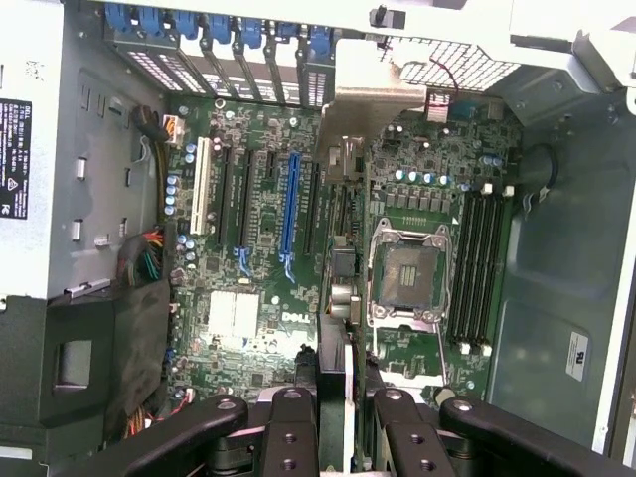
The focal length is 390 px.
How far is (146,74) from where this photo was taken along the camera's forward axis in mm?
299

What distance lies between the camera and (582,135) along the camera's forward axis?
274 millimetres

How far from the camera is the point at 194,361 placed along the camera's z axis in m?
0.371

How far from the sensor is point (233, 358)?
0.371 meters

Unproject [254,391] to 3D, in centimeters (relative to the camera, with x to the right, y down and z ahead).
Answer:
(-6.0, 14.2, 37.4)

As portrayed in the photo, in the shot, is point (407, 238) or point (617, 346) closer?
point (617, 346)

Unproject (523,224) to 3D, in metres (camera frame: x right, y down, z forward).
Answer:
(0.186, -0.017, 0.351)

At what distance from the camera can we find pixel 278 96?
333mm

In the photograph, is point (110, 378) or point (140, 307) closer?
point (110, 378)

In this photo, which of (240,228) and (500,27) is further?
(240,228)

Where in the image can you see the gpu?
[340,268]

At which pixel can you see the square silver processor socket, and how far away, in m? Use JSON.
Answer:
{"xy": [406, 272], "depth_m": 0.366}

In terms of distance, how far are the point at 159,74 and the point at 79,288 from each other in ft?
0.556

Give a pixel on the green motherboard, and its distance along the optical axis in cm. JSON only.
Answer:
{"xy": [247, 258], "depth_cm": 36.4}

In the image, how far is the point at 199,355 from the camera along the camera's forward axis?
14.59 inches

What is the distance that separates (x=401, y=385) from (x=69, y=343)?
0.245m

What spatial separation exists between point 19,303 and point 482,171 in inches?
14.39

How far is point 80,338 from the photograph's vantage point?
0.234m

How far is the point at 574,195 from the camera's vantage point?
0.279 metres

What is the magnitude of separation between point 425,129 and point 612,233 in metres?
0.178
